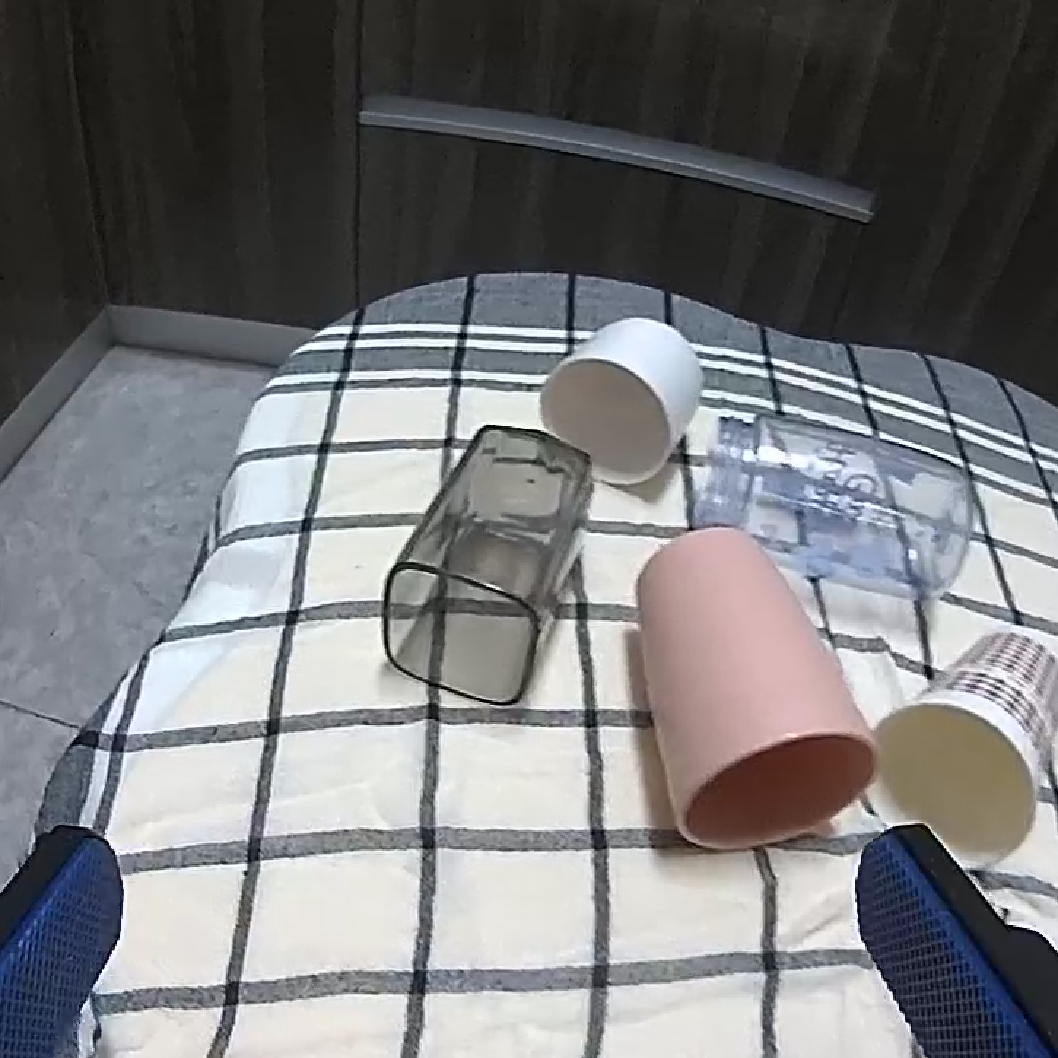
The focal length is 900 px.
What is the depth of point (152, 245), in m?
1.113
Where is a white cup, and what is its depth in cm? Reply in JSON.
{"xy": [625, 400], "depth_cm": 40.5}
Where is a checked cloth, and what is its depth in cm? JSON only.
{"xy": [499, 990], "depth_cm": 27.2}
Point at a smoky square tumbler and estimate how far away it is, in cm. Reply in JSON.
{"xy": [491, 574], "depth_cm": 30.7}
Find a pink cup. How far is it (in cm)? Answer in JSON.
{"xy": [740, 696], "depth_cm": 28.5}
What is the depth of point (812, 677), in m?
0.287
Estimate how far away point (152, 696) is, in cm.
33.4
